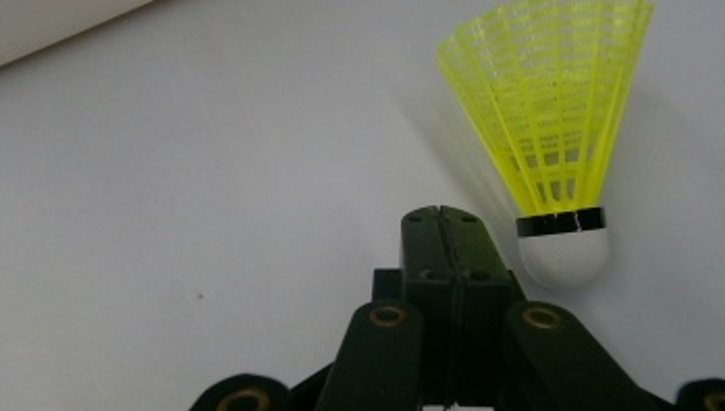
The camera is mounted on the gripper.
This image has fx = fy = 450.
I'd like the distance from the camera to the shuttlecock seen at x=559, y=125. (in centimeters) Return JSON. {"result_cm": 12.8}
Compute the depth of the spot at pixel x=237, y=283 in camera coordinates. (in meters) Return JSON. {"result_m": 0.156}
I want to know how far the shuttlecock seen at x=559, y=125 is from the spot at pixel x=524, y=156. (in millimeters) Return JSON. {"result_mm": 13}
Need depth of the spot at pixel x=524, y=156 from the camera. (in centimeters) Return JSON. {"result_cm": 13.4}
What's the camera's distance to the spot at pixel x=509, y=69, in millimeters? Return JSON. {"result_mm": 128}
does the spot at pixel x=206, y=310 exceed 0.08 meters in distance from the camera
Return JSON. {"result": true}
